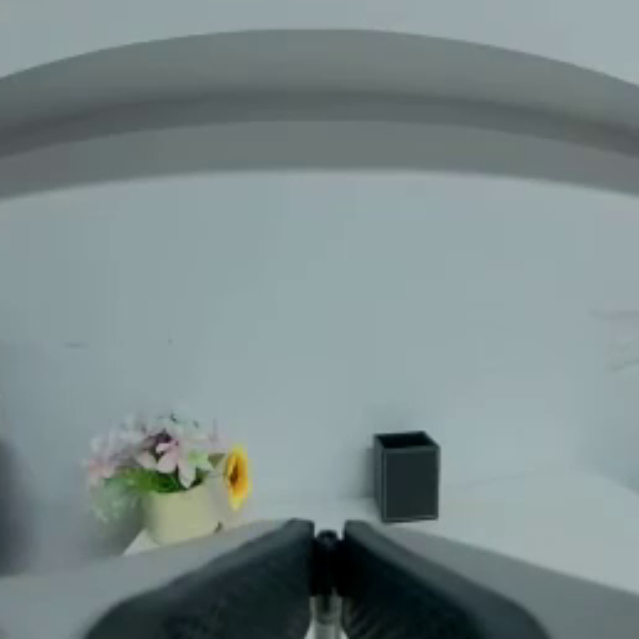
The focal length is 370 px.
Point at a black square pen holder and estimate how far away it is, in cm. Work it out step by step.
Pixel: (402, 479)
Endpoints: (372, 478), (439, 478)
Size in the image = 439 - 372 = 67 px
Actual size ≈ 9.9 cm
Depth = focal length × actual size / size in the image = 370 × 9.9 / 67 = 54.7 cm
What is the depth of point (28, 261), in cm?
57.1
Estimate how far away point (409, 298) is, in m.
0.623
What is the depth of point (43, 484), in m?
0.578
